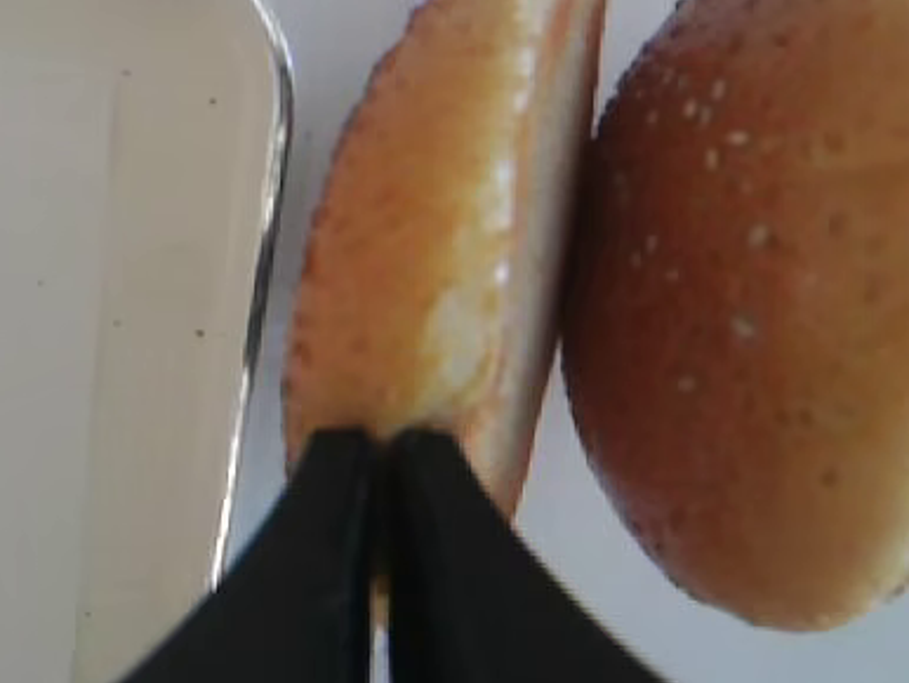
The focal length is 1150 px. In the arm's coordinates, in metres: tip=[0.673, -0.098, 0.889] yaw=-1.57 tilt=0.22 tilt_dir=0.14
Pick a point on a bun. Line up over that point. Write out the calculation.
Bun: pixel (818, 234)
Spot straight below the gripper: (392, 323)
Gap right in the picture ~ 0.048 m
Gap up in the picture ~ 0.029 m
Picture right, in the arm's axes = (cos(yaw), sin(yaw)) = (cos(-1.57), sin(-1.57)) = (0.001, -1.000)
Picture up, in the arm's axes = (-sin(yaw), cos(yaw)) = (1.000, 0.001)
Move = gap right * picture right + gap up * picture up = 0.048 * (0.001, -1.000) + 0.029 * (1.000, 0.001) = (0.029, -0.048) m
Goal = tip + move = (0.673, -0.098) + (0.029, -0.048) = (0.702, -0.146) m
Length of the move = sqrt(0.029**2 + (-0.048)**2) = 0.056 m
Lined up before the move (within 0.02 m)? 0.056 >= 0.02, so no
